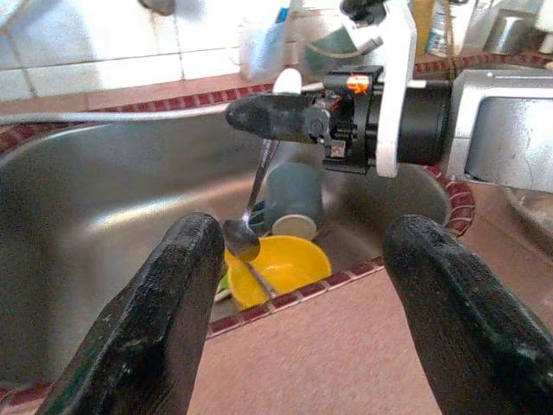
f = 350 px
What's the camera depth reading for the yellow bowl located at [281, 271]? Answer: Roughly 39.4 centimeters
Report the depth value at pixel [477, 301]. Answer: Roughly 6.4 centimeters
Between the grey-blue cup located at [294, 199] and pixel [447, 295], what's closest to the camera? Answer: Pixel [447, 295]
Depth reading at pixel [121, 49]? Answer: Roughly 45.0 centimeters
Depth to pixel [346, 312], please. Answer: Roughly 20.7 centimeters
